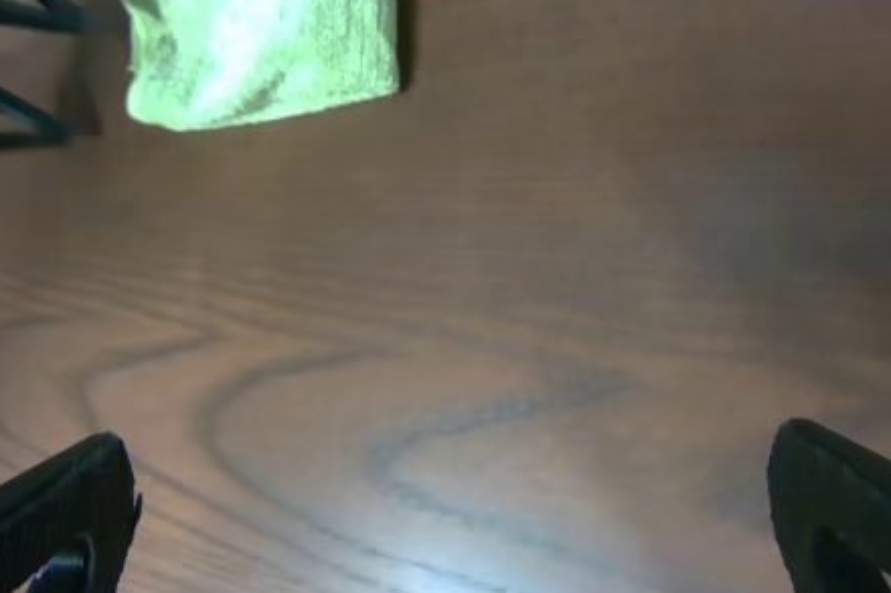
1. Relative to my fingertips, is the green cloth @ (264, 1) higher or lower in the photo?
higher
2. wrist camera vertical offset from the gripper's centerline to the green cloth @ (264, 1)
up 4.3 centimeters
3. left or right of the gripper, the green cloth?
left
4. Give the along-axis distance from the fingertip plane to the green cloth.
roughly 28.3 centimeters
